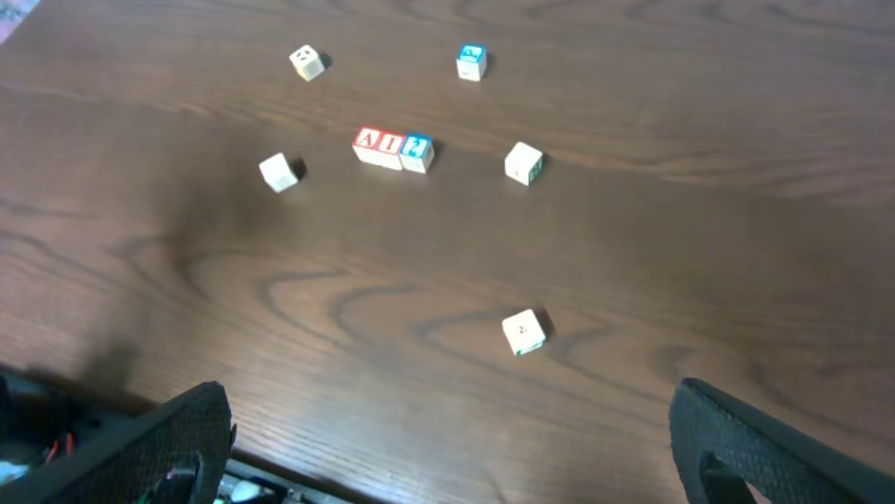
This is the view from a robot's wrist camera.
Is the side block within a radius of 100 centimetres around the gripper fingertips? Yes
